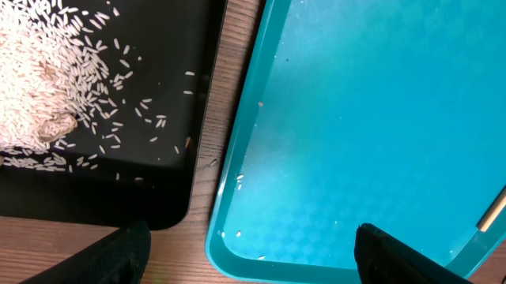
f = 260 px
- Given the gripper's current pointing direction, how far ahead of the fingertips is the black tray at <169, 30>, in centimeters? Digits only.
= 10.6
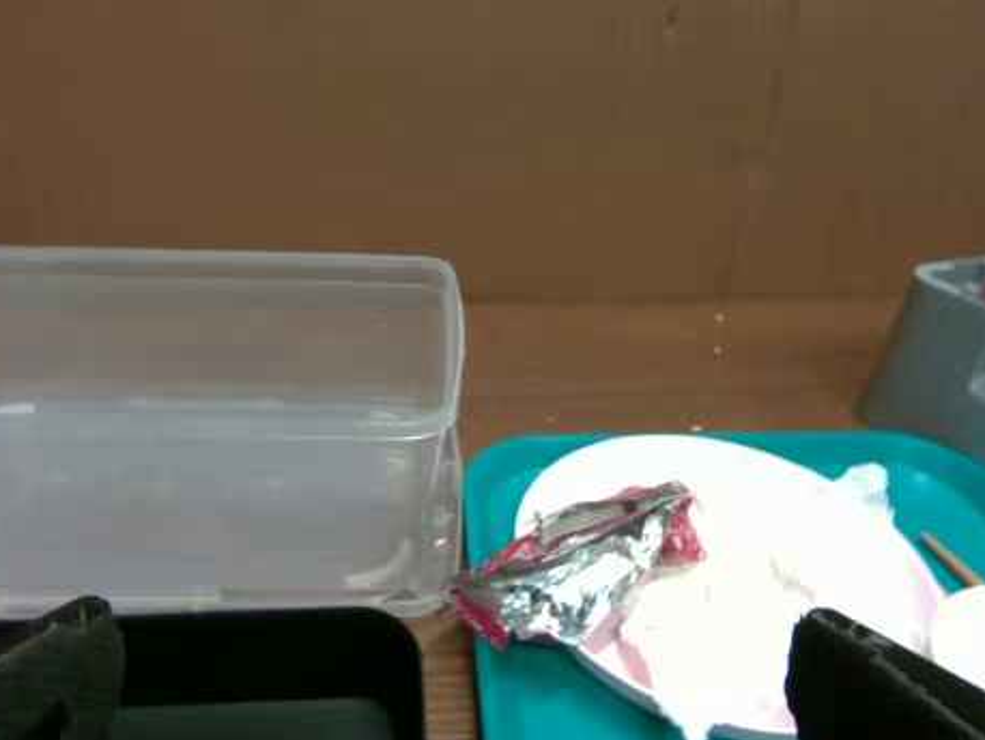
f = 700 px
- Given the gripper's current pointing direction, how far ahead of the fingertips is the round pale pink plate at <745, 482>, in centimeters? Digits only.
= 24.6
